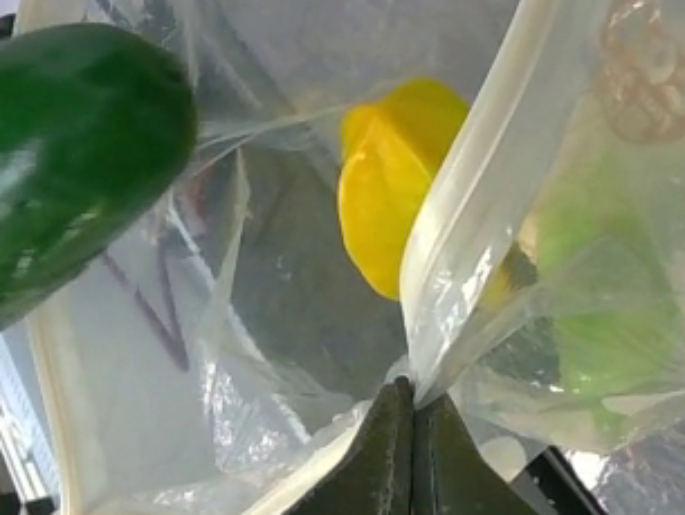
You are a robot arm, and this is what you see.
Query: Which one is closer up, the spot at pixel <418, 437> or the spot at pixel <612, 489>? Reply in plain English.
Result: Of the spot at pixel <418, 437> and the spot at pixel <612, 489>, the shallower in depth is the spot at pixel <418, 437>.
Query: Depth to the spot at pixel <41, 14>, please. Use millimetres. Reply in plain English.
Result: Seen from the camera, the spot at pixel <41, 14> lies at a depth of 180 millimeters.
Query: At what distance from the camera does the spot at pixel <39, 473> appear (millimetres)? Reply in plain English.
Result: Along the camera's viewing axis, the spot at pixel <39, 473> is 876 millimeters out.
